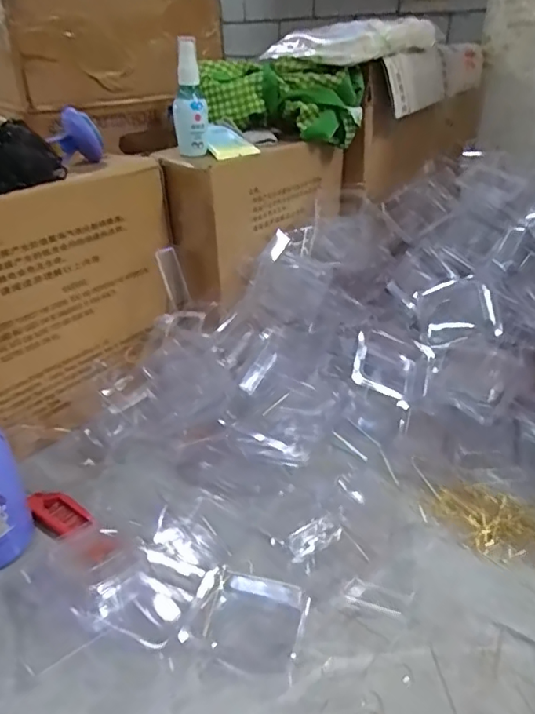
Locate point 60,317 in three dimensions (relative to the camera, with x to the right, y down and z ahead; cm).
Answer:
(-22.3, -4.3, 57.5)

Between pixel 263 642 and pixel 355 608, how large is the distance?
79 millimetres

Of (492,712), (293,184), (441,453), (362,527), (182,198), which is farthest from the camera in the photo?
(293,184)

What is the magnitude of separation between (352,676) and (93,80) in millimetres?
789

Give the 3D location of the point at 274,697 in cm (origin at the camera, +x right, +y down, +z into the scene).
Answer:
(0.5, 23.6, 36.9)

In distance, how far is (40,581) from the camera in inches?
17.52

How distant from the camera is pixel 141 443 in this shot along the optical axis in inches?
22.80

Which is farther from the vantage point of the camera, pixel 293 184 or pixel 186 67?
pixel 293 184

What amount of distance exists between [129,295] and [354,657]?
0.449 metres

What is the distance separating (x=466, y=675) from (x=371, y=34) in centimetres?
69.1

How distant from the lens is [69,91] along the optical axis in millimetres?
752

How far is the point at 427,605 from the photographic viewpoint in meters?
0.427

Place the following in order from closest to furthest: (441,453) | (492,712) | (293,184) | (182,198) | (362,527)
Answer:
(492,712) → (362,527) → (441,453) → (182,198) → (293,184)

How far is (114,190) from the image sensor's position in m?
0.578

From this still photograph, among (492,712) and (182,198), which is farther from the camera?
(182,198)

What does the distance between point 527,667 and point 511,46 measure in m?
0.949

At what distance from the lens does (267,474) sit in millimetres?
529

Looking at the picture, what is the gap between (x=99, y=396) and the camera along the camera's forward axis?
25.00 inches

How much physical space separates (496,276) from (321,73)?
0.350 metres

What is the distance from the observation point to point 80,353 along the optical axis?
2.001 ft

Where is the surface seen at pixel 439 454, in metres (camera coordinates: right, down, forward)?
(0.184, 0.104, 0.570)

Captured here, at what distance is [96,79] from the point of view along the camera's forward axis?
75.8cm

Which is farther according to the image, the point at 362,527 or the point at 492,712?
the point at 362,527
